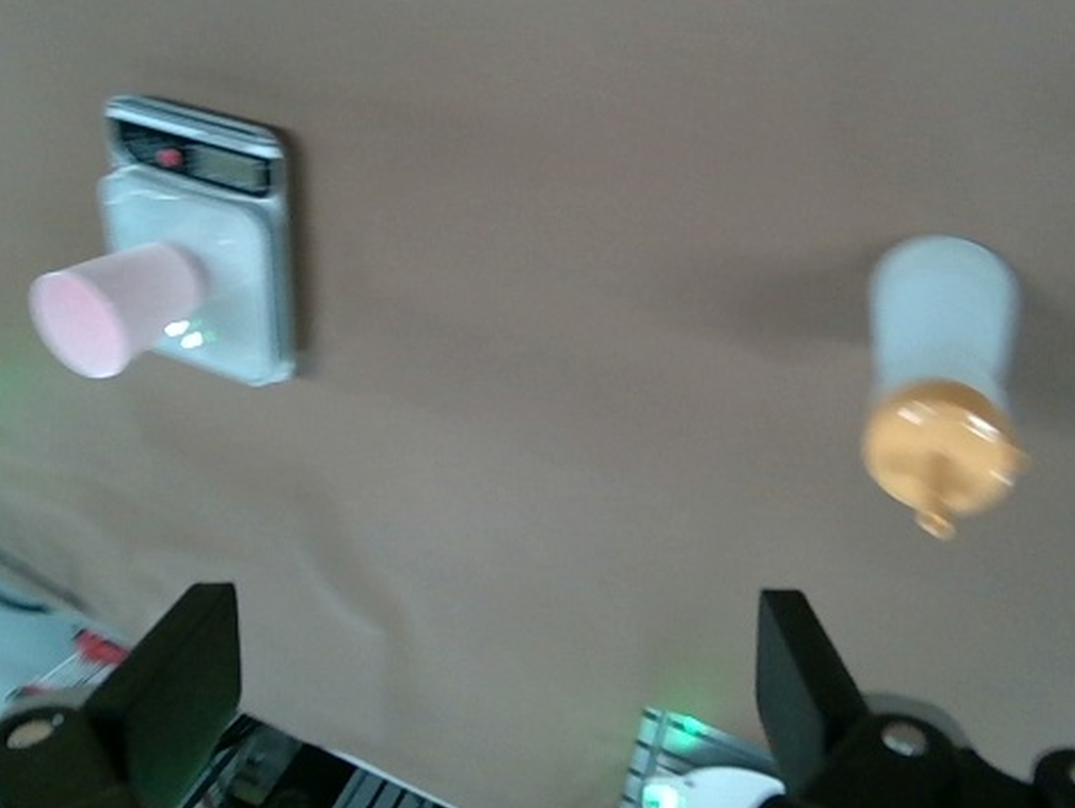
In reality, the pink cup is 7 cm wide.
